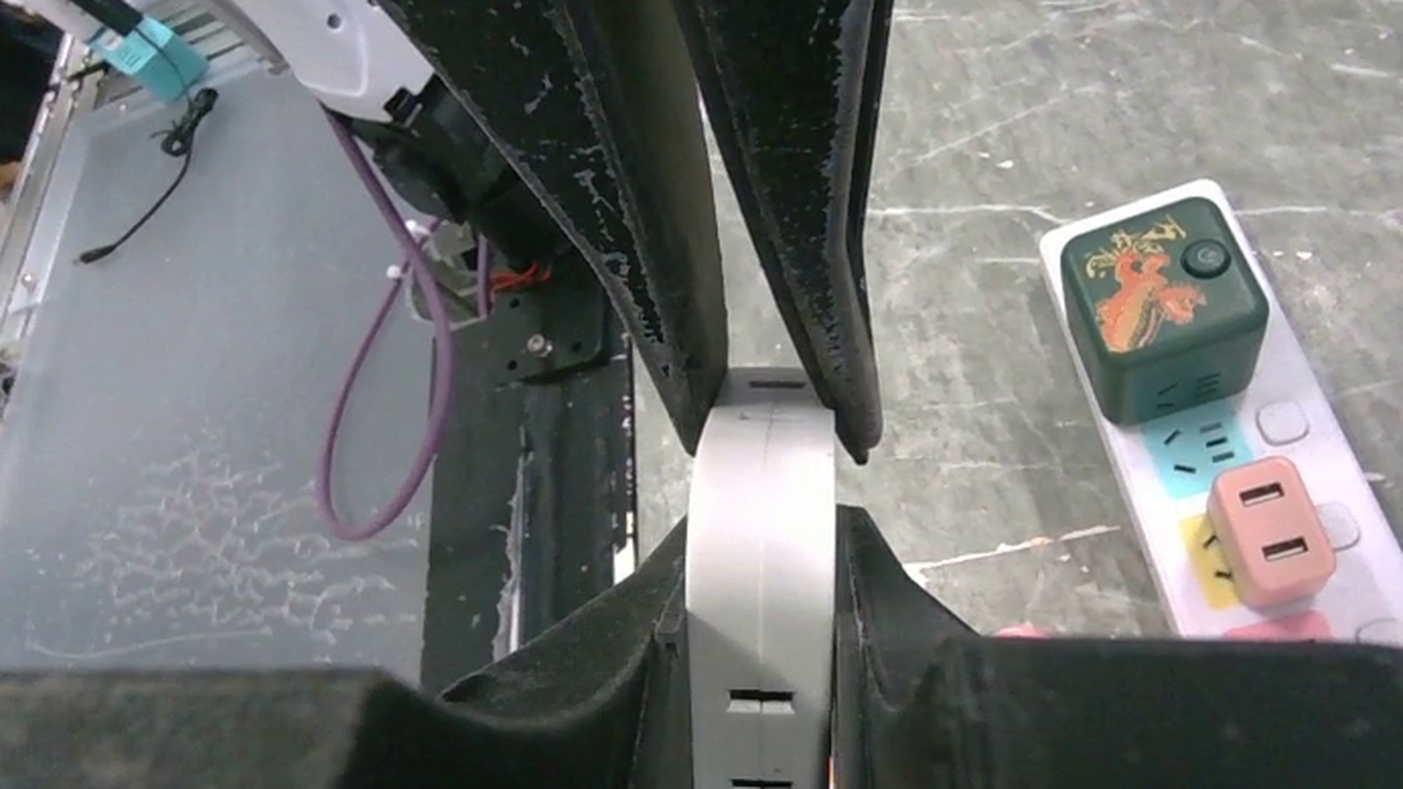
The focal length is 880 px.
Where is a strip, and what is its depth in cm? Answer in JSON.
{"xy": [1343, 601], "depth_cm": 29.6}
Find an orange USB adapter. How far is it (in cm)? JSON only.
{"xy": [1272, 536], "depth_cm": 26.9}
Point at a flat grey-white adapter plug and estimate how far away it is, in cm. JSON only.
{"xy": [761, 601], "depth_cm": 9.6}
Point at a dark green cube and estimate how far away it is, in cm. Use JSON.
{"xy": [1160, 307], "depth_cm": 29.4}
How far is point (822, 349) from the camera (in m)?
0.106
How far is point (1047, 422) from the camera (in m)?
0.385
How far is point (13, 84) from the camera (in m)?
0.846
